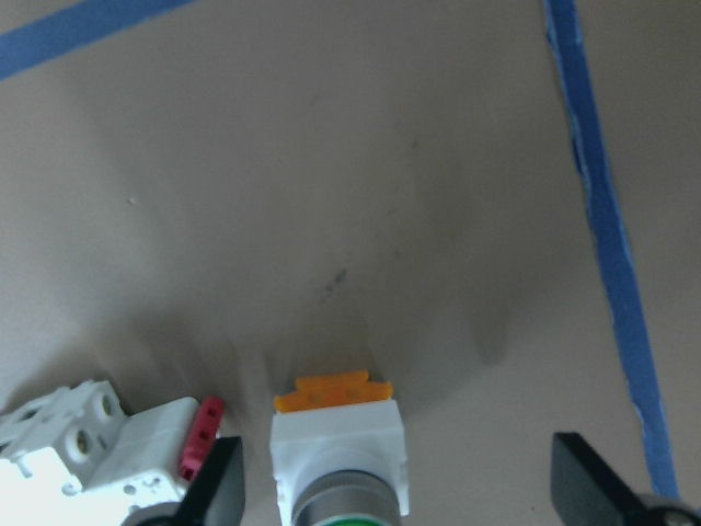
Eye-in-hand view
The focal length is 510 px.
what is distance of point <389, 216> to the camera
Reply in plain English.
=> The depth at point <389, 216> is 155 millimetres.
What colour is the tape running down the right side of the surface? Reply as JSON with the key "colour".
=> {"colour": "blue"}
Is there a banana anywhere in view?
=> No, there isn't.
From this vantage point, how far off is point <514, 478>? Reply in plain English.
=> The z-distance from the camera to point <514, 478> is 188 millimetres.
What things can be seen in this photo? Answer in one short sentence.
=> Strips of tape on a greyish surface, a white block with an orange piece and a round metal-rimmed part, a white device with a red piece, and black gripper fingers.
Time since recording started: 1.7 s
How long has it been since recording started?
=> 1.7 s
